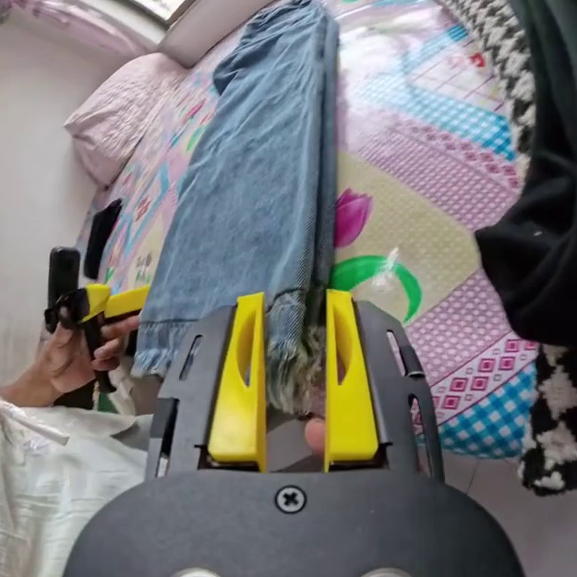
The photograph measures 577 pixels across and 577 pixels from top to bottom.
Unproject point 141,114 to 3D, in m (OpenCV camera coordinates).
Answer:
(-1.018, -1.212, 1.421)

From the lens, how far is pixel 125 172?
4.399 ft

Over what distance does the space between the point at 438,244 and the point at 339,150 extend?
13.0 cm

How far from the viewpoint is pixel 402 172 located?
0.17 metres

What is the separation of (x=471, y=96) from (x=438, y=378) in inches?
8.30

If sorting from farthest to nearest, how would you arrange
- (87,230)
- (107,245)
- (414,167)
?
(87,230) → (107,245) → (414,167)

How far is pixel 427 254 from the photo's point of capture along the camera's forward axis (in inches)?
5.59

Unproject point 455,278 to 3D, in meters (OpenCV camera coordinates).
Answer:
(0.093, -0.007, 0.128)

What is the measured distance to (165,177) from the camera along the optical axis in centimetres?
56.5

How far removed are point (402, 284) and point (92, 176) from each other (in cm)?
239.2

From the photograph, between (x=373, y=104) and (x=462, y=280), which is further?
(x=373, y=104)

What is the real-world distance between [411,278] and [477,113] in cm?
14.0

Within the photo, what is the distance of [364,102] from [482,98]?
114 millimetres

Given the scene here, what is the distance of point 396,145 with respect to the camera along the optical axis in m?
0.18

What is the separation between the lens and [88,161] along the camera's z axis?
145.7 cm

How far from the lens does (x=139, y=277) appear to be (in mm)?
458

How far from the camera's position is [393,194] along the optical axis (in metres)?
0.17

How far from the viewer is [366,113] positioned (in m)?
0.21

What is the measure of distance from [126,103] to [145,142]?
1.822 ft

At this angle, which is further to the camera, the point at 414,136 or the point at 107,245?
the point at 107,245

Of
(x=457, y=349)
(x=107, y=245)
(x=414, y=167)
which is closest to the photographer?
(x=457, y=349)

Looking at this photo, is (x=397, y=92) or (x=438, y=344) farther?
(x=397, y=92)

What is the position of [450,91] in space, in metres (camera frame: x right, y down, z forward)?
(0.130, -0.164, 0.154)
